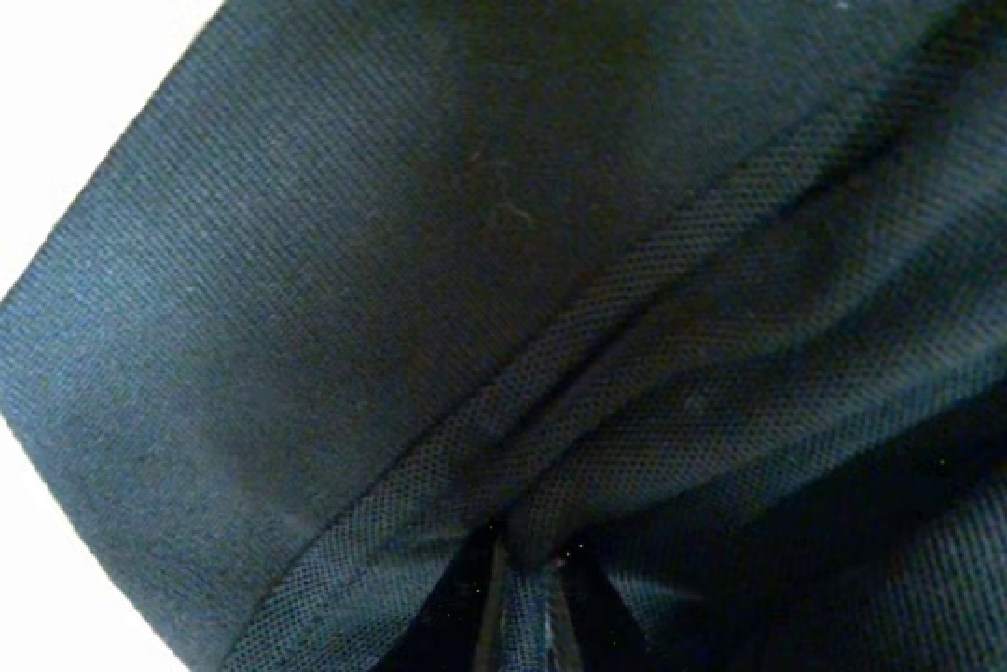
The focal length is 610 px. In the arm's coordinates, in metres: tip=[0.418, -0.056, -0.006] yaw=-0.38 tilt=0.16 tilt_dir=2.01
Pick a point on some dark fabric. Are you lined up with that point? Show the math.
Dark fabric: pixel (633, 277)
Going straight down, the gripper lands at: (524, 552)
Offset right in the image ≈ 0.014 m
Offset up in the image ≈ 0.044 m
Image right, in the arm's axes = (cos(yaw), sin(yaw)) = (cos(-0.38), sin(-0.38)) = (0.929, -0.371)
Image up, in the arm's axes = (-sin(yaw), cos(yaw)) = (0.371, 0.929)
Move = offset right × image right + offset up × image up = 0.014 × (0.929, -0.371) + 0.044 × (0.371, 0.929) = (0.029, 0.036) m
New position = tip + move = (0.418, -0.056) + (0.029, 0.036) = (0.447, -0.020) m
Distance to move = √(0.029² + 0.036²) = 0.046 m
Lined up (within 0.02 m)? 0.046 ≥ 0.02, so no
